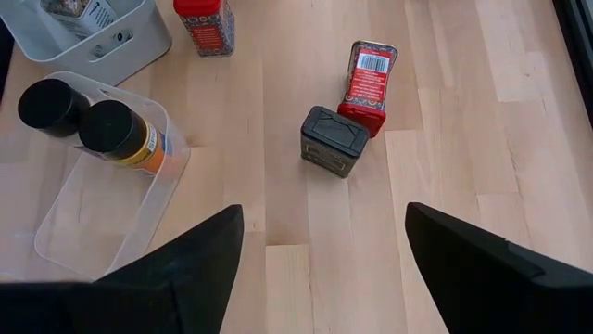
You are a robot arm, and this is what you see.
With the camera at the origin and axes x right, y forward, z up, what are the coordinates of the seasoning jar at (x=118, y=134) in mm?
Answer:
[-140, 237, 25]
